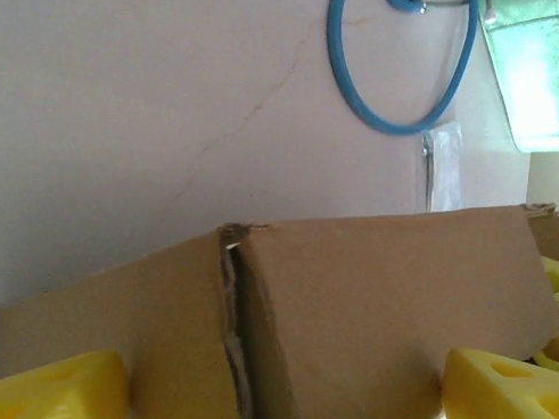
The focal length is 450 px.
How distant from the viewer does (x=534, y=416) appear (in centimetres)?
6.5

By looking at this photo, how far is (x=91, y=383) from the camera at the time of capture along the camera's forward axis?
7.9 centimetres

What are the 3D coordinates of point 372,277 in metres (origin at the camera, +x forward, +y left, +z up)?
(0.100, -0.021, -0.015)

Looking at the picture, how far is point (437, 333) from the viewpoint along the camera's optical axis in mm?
109

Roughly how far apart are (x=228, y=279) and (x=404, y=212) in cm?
33.2

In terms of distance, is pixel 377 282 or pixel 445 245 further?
pixel 445 245

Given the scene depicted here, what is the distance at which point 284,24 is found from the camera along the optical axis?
0.888 feet

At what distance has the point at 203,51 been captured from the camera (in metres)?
0.231

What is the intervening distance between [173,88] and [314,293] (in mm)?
166

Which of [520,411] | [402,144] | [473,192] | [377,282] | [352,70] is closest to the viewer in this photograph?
[520,411]

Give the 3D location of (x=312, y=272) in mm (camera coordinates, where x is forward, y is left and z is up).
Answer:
(87, -6, -12)

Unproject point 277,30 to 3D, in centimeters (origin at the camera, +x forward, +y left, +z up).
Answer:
(26.6, 0.1, 10.7)

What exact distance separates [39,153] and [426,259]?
15.4 cm

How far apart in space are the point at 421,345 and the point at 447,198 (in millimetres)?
362

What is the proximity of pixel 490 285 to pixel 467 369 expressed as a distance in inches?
2.47

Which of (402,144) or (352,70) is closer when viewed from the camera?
(352,70)

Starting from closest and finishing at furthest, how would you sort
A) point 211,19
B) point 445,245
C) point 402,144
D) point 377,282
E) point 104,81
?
point 377,282 → point 445,245 → point 104,81 → point 211,19 → point 402,144

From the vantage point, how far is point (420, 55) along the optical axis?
38.7 cm

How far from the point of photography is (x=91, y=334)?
0.113 metres

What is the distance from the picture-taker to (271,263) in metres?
0.080

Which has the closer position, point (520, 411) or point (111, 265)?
point (520, 411)

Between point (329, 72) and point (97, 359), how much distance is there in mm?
259

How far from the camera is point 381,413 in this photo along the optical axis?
8.7 cm
